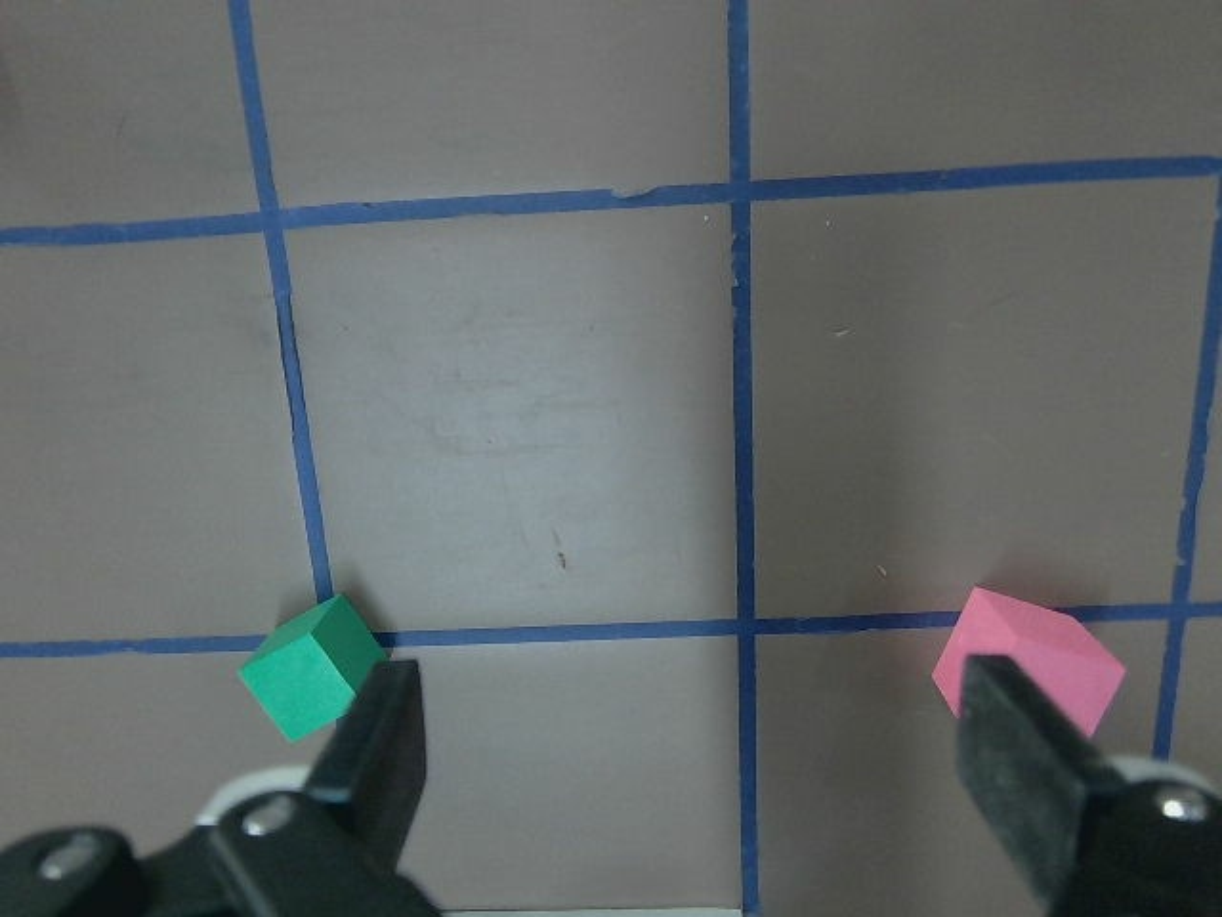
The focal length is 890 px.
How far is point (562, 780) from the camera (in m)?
0.536
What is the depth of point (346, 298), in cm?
46.6
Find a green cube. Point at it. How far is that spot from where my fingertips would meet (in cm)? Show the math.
Where the fingertips would meet: pixel (690, 673), depth ≈ 15.9 cm
Green cube: pixel (308, 661), depth ≈ 46.0 cm
Forward = object depth − fingertip depth = 46.0 − 15.9 = 30.1 cm
Right of the fingertips ≈ -17.5 cm
Down from the fingertips ≈ 6.7 cm
Straight-line distance = √(forward² + right² + down²) = √(30.1² + (-17.5)² + 6.7²) = 35.5 cm
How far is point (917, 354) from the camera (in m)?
0.463
